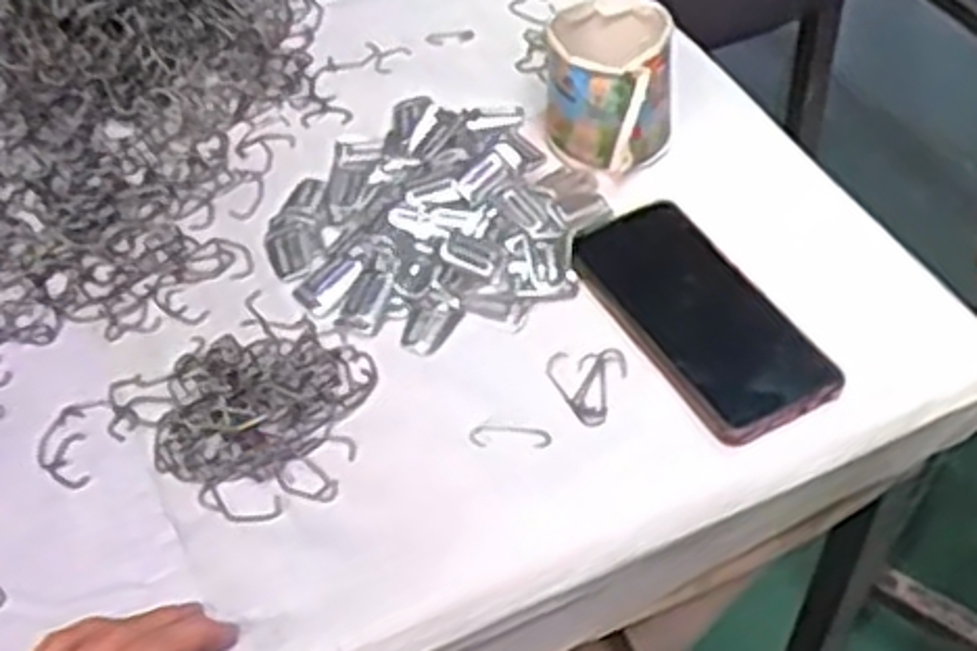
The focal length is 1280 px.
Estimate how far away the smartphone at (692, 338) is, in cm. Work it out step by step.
Edges: (602, 225), (797, 418)
Real size across the line of sight ≈ 15.2 cm
Apparent size = √((797 − 602)² + (418 − 225)²) = 274 px
Depth = focal length × real size ÷ apparent size = 1280 × 15.2 ÷ 274 = 71.0 cm
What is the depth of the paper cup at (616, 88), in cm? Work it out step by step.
Edges: (610, 0), (610, 175)
Real size across the line of sight ≈ 10.9 cm
Apparent size = 175 − 0 = 175 px
Depth = focal length × real size ÷ apparent size = 1280 × 10.9 ÷ 175 = 79.7 cm
